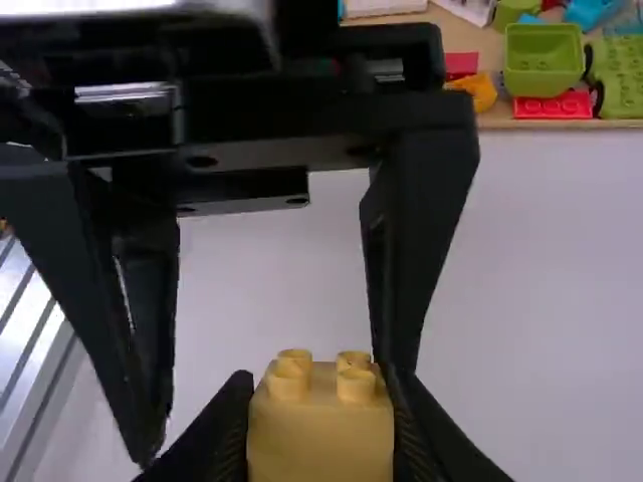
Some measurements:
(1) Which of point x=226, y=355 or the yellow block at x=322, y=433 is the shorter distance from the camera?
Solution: the yellow block at x=322, y=433
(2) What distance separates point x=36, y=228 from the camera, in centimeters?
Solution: roughly 8.5 centimeters
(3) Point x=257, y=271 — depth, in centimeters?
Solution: roughly 36.1 centimeters
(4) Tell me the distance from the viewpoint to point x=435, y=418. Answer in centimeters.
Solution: roughly 6.7 centimeters
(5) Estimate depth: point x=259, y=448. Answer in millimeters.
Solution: roughly 80 millimeters
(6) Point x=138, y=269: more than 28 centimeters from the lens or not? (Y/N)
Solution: N
